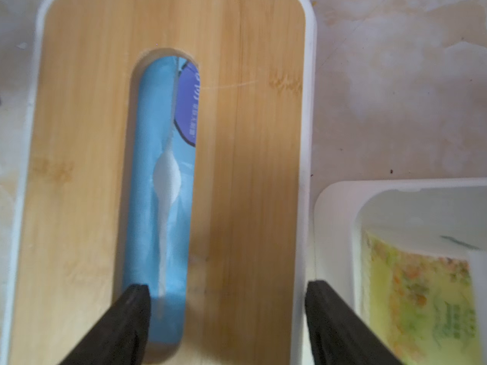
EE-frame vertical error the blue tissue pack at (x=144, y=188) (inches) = up: 1
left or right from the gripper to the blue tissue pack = left
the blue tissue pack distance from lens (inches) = 4
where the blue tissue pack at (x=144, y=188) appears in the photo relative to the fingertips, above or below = above
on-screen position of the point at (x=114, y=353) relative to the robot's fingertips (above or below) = below
